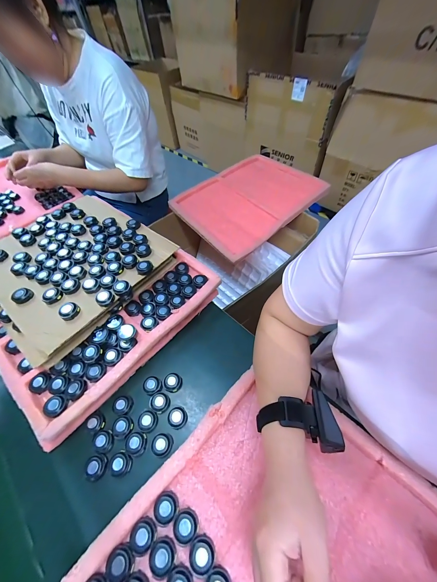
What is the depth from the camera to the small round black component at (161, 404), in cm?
36.1
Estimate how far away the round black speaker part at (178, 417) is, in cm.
34.6
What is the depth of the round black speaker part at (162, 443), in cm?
32.9
